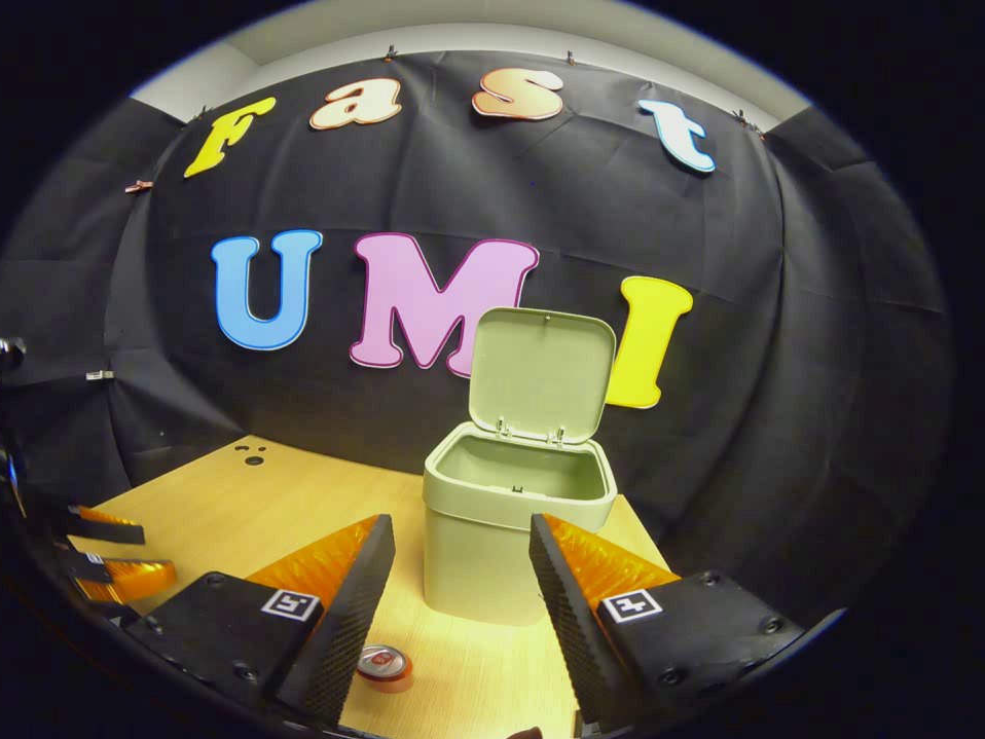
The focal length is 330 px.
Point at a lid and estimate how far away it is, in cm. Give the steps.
Pixel: (542, 350)
Edge pixels: (472, 366), (607, 383)
Size in the image = sqrt((607 - 472)**2 + (383 - 366)**2) = 136 px
Physical size ~ 19.7 cm
Distance = focal length * physical size / size in the image = 330 * 19.7 / 136 = 47.8 cm
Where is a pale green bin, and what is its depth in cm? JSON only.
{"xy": [515, 466], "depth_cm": 50.2}
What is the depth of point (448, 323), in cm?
62.5
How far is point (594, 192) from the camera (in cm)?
49.5
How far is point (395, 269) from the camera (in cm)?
59.5
